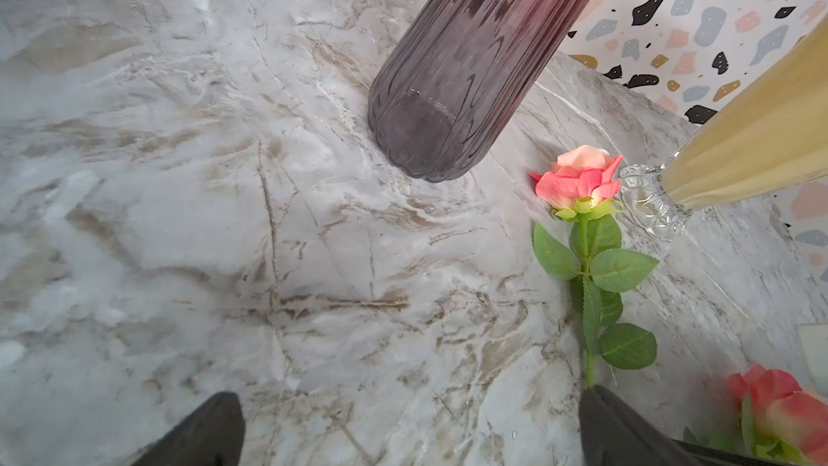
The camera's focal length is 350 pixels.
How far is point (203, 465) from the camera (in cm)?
7.8
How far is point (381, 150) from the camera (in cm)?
27.4
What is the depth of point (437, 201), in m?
0.277
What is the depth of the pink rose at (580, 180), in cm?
30.0
